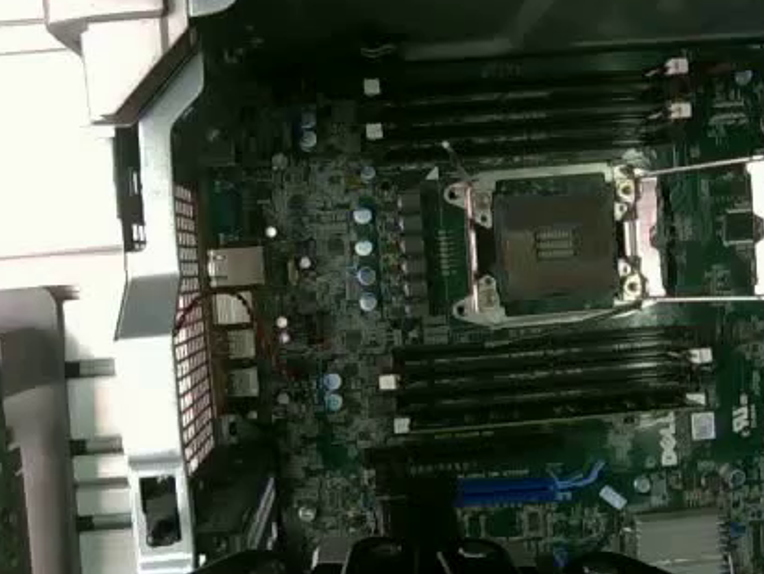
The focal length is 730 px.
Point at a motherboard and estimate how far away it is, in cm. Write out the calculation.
Location: (517, 299)
Opposite edges: (509, 61), (517, 551)
Apparent size = √((517 - 509)² + (551 - 61)²) = 490 px
Real size ≈ 23.9 cm
Depth = focal length × real size / apparent size = 730 × 23.9 / 490 = 35.6 cm
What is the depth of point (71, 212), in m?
0.37
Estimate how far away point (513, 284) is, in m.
0.35
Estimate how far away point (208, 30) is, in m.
0.21
